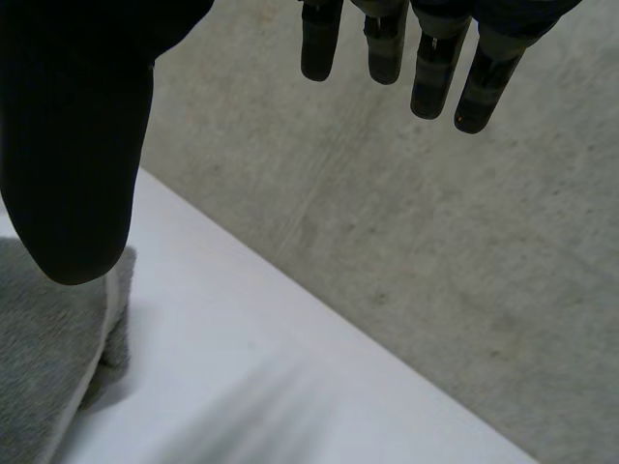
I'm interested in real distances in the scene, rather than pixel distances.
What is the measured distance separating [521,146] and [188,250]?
55.2 cm

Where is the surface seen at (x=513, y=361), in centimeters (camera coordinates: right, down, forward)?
(33.2, 21.2, 60.6)

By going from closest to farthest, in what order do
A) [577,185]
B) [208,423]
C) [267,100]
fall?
[208,423], [577,185], [267,100]

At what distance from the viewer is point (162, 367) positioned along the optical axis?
0.379 metres

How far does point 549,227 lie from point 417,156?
229 mm

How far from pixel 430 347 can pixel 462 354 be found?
2.03 inches

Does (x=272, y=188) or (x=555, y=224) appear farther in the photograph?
(x=272, y=188)

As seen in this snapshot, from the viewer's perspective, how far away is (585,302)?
562 millimetres

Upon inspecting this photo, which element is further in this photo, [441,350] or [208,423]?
[441,350]

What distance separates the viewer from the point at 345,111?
0.679m

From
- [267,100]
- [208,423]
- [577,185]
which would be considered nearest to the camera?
[208,423]

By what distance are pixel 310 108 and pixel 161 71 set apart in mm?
370

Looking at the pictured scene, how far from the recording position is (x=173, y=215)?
0.729 meters

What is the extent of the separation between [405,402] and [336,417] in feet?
0.508

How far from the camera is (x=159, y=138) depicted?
2.767 ft

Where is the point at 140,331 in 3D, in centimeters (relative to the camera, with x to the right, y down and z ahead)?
(-17.8, 11.0, 40.9)

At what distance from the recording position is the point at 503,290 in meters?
0.604

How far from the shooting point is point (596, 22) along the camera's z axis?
20.80 inches

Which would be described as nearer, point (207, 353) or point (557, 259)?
point (207, 353)

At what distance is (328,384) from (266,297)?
0.183 meters

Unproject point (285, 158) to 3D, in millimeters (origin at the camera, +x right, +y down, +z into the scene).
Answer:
(-39, -135, 730)

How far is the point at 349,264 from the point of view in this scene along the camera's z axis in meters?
0.698

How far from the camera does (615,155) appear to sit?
0.533 meters
